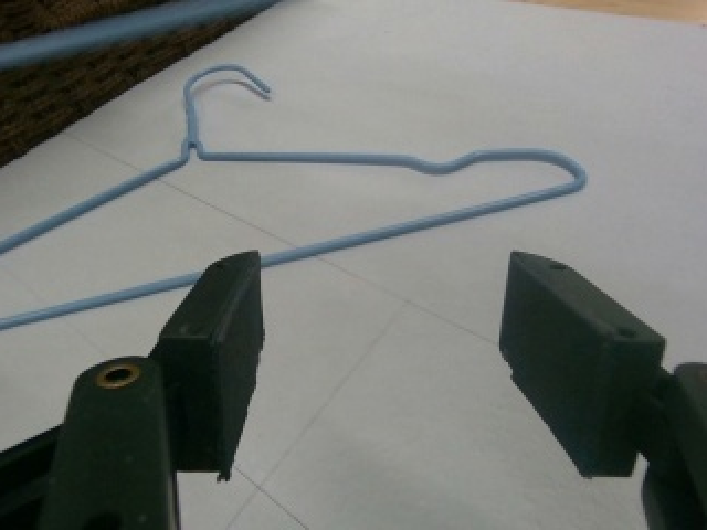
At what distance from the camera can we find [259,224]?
247 millimetres

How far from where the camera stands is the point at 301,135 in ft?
0.972

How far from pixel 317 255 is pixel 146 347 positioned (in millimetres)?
86

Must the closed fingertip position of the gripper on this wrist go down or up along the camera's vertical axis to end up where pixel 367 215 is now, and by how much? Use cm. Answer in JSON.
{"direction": "up", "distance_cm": 3.1}

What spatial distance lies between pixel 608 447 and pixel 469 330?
119mm

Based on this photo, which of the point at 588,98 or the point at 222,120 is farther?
the point at 222,120

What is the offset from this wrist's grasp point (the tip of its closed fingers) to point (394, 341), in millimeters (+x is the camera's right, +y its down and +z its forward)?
(11, 24, 80)

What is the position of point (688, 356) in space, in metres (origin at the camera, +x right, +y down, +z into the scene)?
(0.120, 0.033, 0.175)

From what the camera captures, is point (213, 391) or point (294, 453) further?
point (294, 453)

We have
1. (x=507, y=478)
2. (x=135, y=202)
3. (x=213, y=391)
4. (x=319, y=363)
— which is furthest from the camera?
(x=135, y=202)

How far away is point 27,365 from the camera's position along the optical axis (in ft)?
0.668

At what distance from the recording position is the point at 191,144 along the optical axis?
302 millimetres

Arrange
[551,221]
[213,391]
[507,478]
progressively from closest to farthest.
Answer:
[213,391], [507,478], [551,221]

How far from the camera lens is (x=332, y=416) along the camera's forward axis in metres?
0.174

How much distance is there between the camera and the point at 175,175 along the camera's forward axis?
0.283 m

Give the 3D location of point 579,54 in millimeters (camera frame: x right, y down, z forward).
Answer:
(150, -140, 322)

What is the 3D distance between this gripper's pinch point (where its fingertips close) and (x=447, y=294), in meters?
0.098

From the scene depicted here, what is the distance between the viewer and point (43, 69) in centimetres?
31.2

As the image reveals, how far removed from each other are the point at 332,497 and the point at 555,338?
0.105 meters

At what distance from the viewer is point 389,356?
0.188 metres

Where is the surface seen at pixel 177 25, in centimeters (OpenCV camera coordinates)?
(-13.9, -18.9, 37.2)

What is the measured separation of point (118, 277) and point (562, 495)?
21.0 centimetres

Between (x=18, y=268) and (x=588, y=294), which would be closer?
(x=588, y=294)

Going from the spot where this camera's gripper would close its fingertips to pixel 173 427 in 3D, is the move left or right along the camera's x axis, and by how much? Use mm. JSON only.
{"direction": "left", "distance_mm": 32}

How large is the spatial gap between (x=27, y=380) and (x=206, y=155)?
15.6cm

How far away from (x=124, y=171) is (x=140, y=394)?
0.267m

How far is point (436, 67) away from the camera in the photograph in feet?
1.091
